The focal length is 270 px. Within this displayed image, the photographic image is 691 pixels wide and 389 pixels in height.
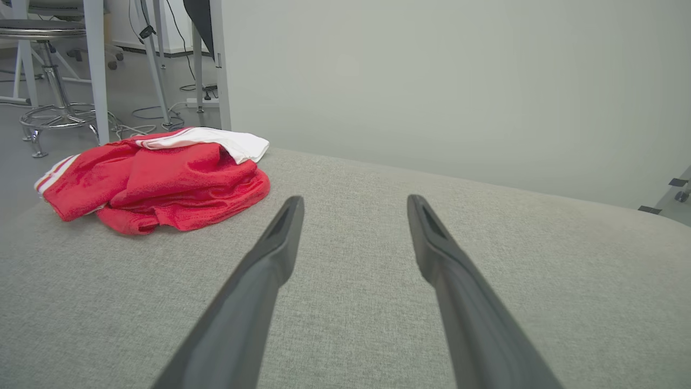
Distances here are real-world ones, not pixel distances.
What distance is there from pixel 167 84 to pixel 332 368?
2289mm

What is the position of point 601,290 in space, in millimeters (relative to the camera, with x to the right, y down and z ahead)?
(275, 114, 269)

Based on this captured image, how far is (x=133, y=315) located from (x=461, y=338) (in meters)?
0.238

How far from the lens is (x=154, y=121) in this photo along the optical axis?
1.324m

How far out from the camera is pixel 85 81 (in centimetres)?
159.5

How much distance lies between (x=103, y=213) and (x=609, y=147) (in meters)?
0.934

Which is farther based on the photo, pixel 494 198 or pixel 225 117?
pixel 225 117

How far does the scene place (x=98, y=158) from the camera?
11.15 inches

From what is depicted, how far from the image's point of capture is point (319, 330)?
20.2 centimetres

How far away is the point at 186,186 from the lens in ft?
0.853

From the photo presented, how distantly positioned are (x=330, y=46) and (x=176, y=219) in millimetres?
490

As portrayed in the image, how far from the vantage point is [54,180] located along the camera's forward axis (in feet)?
0.832

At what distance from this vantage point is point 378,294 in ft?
0.763

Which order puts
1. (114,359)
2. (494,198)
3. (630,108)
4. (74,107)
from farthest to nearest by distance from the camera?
(74,107), (630,108), (494,198), (114,359)

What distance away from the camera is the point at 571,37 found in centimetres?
50.0

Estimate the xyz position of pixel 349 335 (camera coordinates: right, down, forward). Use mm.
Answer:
(3, 116, 201)

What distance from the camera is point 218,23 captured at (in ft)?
1.959

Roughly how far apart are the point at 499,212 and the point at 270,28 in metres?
0.590

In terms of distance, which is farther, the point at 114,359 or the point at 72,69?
the point at 72,69

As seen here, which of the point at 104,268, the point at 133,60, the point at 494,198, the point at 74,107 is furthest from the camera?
the point at 133,60

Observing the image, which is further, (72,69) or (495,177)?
(72,69)

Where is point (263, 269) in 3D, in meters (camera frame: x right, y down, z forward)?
(-0.022, 0.023, 0.072)

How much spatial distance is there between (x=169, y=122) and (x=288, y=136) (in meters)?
0.960
